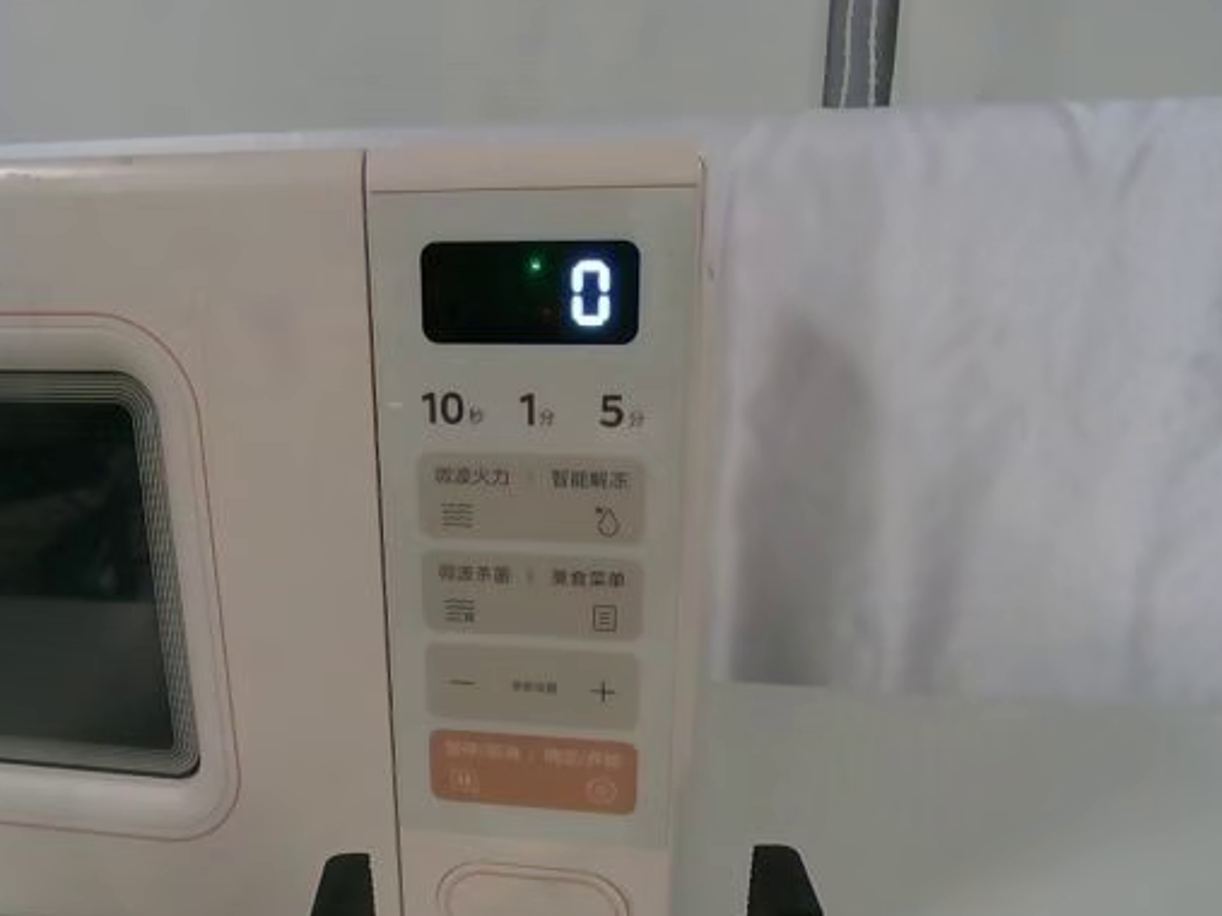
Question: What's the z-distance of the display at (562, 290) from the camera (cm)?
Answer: The depth is 22.5cm.

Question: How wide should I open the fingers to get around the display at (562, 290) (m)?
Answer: It measures about 0.023m.

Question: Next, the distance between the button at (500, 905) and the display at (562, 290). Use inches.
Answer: Around 7.0in, point to point.

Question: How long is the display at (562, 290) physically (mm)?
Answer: Probably 52mm.

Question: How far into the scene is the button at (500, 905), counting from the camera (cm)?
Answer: Around 28.4cm.

